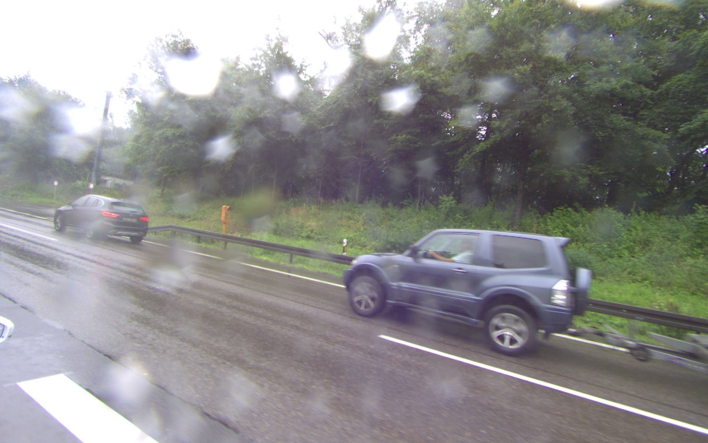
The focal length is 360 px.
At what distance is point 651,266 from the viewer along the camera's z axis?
12052 millimetres

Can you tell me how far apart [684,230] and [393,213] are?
12.2 meters

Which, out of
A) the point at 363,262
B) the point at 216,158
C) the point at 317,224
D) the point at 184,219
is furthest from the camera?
the point at 216,158

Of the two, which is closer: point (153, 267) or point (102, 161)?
point (153, 267)

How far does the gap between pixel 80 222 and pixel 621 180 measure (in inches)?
984

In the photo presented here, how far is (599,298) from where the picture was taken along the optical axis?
16.6 ft

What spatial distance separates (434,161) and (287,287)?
42.7 feet

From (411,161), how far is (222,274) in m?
12.9

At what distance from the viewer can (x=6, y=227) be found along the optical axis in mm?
13544

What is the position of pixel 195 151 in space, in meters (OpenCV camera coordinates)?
(-12.28, -5.94, 27.94)

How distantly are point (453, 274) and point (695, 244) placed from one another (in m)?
12.2

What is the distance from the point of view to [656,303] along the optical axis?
28.6 feet

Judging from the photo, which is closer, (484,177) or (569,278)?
(569,278)

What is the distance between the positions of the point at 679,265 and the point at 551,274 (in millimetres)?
10223

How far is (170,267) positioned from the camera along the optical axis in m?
9.44

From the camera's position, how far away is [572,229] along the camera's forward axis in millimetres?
14261

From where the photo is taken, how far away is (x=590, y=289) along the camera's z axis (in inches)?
203

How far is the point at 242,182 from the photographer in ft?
118

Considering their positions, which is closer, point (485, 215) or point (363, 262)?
point (363, 262)

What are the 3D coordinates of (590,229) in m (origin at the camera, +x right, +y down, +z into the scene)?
(9.16, -0.06, 14.18)

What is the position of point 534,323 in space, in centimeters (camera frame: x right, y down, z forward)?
(271, 135, 553)

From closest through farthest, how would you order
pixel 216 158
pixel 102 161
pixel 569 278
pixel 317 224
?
pixel 569 278 < pixel 317 224 < pixel 216 158 < pixel 102 161

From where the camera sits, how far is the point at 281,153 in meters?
25.1
